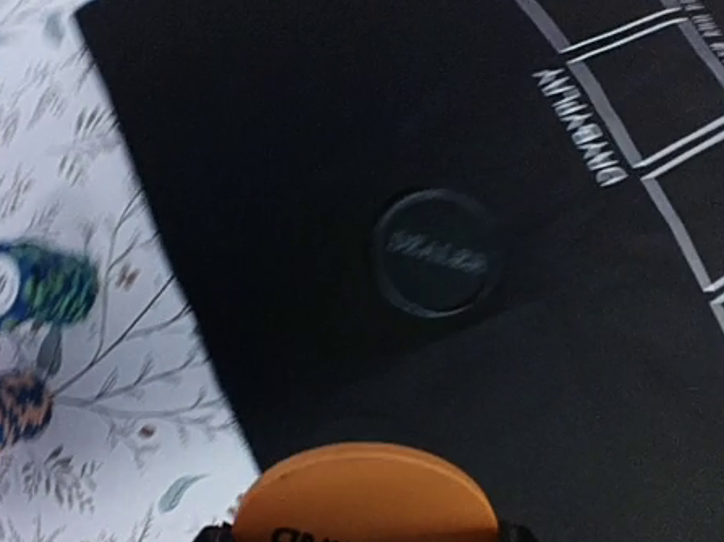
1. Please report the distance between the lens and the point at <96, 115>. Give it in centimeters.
28.8
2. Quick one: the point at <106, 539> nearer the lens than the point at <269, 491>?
No.
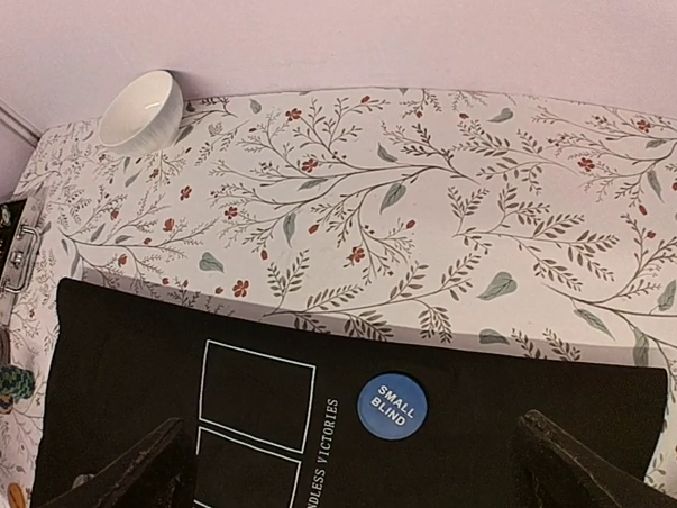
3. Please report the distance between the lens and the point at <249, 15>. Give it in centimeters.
31.4
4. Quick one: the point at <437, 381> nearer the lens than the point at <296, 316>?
Yes.
